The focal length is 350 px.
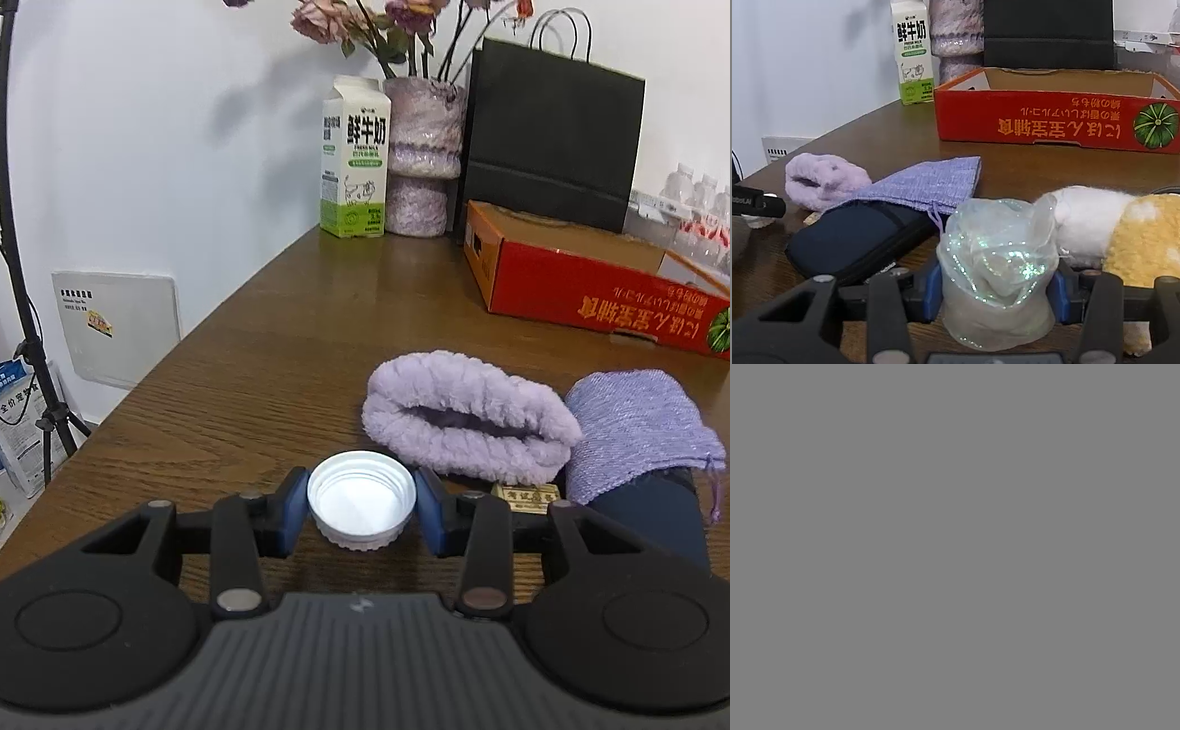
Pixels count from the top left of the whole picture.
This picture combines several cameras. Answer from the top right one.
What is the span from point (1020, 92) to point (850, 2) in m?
0.704

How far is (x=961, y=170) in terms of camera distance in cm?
29.6

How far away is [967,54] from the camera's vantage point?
680mm

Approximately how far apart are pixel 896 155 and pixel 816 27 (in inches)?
28.97

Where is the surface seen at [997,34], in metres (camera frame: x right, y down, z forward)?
(0.075, -0.288, 0.639)

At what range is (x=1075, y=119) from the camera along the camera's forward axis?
1.312ft

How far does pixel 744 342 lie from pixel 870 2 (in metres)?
0.946

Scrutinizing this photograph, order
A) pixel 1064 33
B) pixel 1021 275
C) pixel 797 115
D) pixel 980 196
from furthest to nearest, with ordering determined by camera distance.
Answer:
pixel 797 115 → pixel 1064 33 → pixel 980 196 → pixel 1021 275

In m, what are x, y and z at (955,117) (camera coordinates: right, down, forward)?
(-0.001, -0.084, 0.455)

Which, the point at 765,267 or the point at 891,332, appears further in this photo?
the point at 765,267

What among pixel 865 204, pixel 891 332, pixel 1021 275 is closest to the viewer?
pixel 891 332

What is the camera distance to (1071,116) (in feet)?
1.310

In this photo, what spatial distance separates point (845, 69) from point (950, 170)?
79.2 cm

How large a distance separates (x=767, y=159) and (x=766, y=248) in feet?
3.872

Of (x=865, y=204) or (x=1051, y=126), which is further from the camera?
(x=1051, y=126)

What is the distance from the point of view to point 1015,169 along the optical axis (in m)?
0.375

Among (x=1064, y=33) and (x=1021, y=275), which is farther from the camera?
(x=1064, y=33)

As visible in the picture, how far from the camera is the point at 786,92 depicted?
1.090 meters

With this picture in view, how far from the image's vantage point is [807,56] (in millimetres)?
990

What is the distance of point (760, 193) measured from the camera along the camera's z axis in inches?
9.15

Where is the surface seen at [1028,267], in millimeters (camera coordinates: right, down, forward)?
(23, 28, 109)

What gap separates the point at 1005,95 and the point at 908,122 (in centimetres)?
22.0

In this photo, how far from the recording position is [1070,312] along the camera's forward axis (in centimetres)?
9.0
